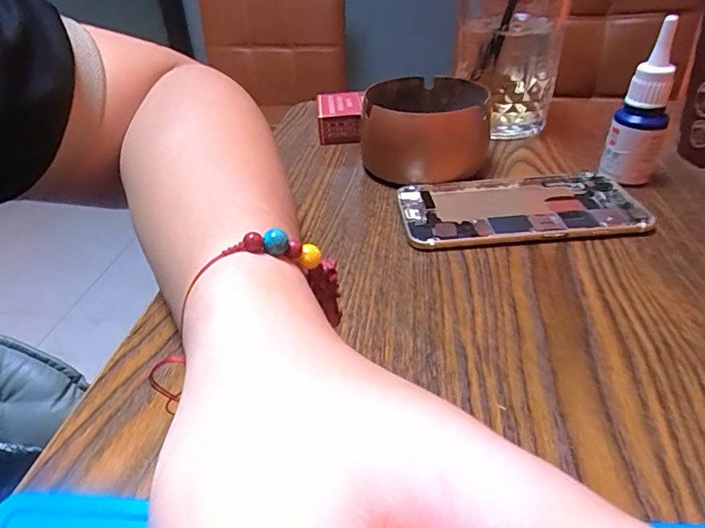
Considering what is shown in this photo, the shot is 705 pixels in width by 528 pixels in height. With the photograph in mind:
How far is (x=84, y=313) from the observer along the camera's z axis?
1432 mm

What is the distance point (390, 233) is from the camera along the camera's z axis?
0.908 ft

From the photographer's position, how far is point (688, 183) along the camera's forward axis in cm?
30.8

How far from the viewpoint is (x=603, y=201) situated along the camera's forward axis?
11.31 inches

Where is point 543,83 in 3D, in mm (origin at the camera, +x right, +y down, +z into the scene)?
(142, -134, 358)

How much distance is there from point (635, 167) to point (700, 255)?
0.261ft

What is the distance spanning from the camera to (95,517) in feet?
0.491

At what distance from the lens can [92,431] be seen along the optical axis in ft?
0.583

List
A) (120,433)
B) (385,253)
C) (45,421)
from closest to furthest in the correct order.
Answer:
1. (120,433)
2. (385,253)
3. (45,421)

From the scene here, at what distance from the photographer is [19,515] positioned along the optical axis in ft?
0.497

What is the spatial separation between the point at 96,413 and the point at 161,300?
6.3cm

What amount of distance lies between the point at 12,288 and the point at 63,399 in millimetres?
1244

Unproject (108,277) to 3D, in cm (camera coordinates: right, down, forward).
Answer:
(-75.0, 4.1, 148.2)

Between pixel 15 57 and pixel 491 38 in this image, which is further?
pixel 491 38

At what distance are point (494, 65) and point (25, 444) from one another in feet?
1.763

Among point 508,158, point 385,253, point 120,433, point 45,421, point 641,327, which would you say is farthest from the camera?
point 45,421

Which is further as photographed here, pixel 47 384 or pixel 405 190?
pixel 47 384

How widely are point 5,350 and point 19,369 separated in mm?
24

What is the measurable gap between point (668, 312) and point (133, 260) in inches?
59.44

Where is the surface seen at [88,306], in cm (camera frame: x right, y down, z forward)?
(-78.8, 12.6, 144.4)

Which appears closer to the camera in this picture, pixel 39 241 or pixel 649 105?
pixel 649 105

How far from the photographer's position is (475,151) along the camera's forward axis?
0.344 metres

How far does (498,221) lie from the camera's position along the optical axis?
0.271 m
